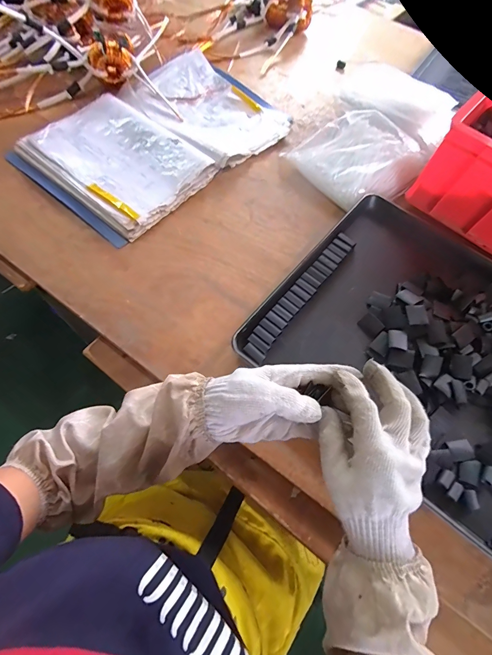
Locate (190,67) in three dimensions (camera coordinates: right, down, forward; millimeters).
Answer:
(-121, -565, 699)

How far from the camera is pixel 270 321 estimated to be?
1.521 ft

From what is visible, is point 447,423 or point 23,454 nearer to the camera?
point 23,454

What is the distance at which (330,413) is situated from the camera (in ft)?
1.004

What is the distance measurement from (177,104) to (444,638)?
0.955m

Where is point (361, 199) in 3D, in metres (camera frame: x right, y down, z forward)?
(0.206, -0.228, 0.573)

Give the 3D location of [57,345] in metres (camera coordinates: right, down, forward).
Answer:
(-0.750, 0.071, 1.285)

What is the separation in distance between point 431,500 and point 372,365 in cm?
21.1

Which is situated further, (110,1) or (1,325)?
(1,325)

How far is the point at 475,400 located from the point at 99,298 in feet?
1.804

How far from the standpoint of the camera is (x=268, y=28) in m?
0.859

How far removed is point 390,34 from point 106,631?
1297 millimetres

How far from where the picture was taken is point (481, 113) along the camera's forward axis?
0.600m

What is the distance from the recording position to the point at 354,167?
58.8cm

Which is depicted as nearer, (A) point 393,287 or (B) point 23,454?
(B) point 23,454

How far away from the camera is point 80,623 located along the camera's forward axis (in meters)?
0.202

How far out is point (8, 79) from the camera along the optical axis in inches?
24.97

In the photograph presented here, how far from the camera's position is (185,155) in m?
0.578

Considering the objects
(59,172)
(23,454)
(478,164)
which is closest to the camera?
(23,454)

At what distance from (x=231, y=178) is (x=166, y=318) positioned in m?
0.315

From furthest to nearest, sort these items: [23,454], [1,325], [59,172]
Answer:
1. [1,325]
2. [59,172]
3. [23,454]

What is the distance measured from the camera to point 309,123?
27.64 inches

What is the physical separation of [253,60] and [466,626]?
43.68 inches
